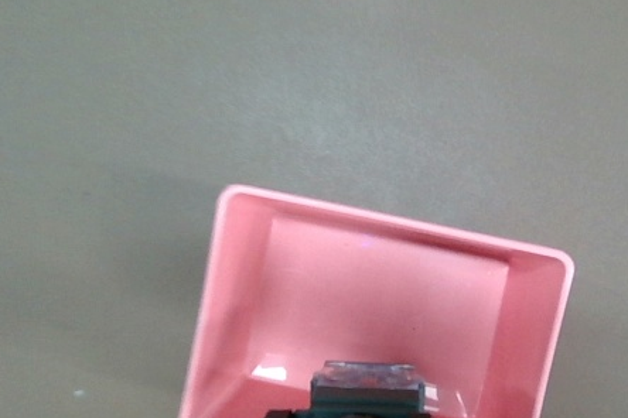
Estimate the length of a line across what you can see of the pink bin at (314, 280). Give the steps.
Physical size: about 14.3 cm
Edge pixels: (200, 313), (546, 382)
Size in the image = sqrt((546 - 200)^2 + (382 - 313)^2) = 353 px
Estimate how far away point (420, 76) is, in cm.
28.4
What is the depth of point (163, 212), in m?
0.29
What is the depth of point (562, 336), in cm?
29.6
